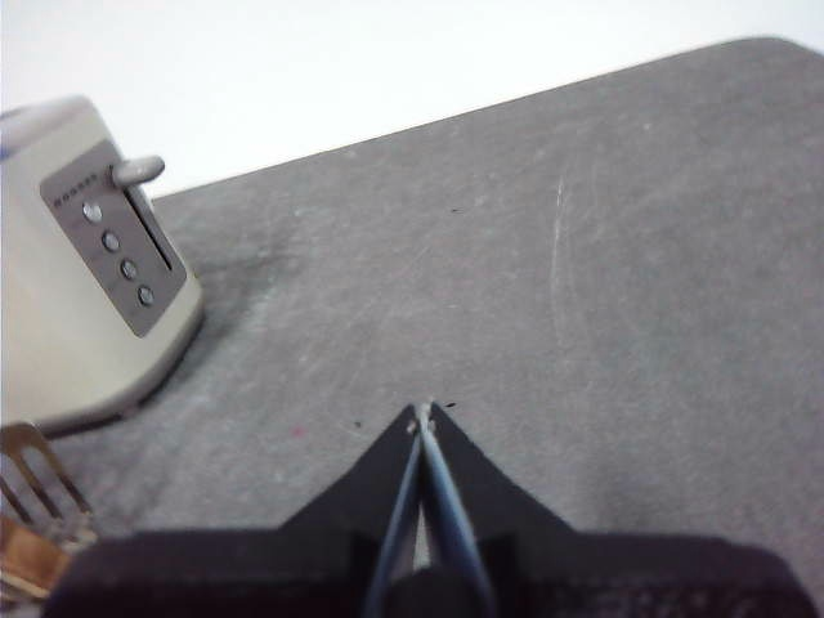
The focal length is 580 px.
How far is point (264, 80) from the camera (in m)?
0.73
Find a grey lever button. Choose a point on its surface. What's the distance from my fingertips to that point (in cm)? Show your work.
Where the fingertips would meet: at (426, 446), depth: about 12.3 cm
Grey lever button: at (139, 169), depth: about 37.2 cm
Forward = object depth - fingertip depth = 37.2 - 12.3 = 24.9 cm
Right of the fingertips: about -18.1 cm
Down from the fingertips: about -11.7 cm
Distance = sqrt(forward^2 + right^2 + down^2) = sqrt(24.9^2 + (-18.1)^2 + (-11.7)^2) = 32.9 cm
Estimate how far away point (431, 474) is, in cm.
10.7
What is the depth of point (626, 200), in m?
0.44
